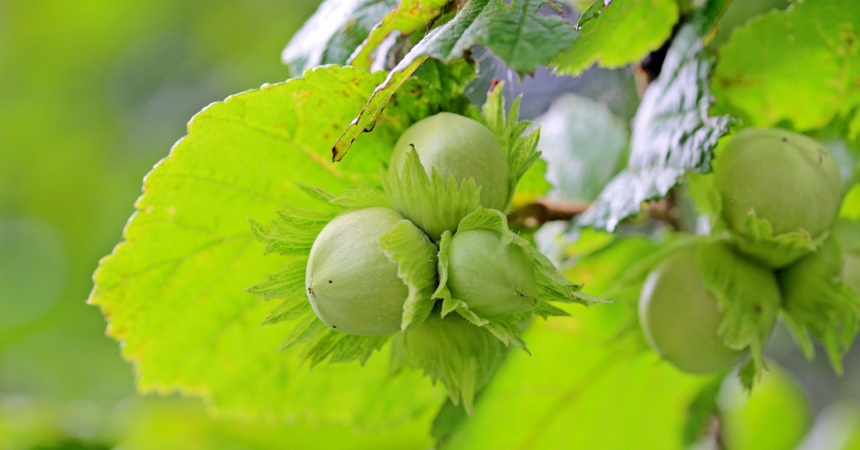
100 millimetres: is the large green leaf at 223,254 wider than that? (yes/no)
No

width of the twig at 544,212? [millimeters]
4

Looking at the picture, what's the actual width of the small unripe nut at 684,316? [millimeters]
17

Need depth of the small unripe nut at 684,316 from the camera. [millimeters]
126

